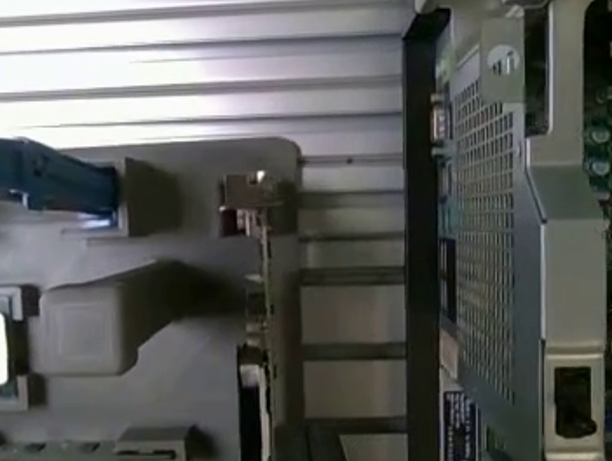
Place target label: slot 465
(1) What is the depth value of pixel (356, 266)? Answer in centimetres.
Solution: 36.2
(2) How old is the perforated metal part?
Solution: Can't tell from the photo.
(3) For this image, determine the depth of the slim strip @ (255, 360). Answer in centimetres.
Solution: 28.2
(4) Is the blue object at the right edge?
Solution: No, it's at the left edge.
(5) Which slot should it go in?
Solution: It should go in slot 465.
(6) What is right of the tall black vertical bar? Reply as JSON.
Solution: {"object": "perforated metal panel"}
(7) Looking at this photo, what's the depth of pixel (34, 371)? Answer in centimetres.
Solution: 35.8
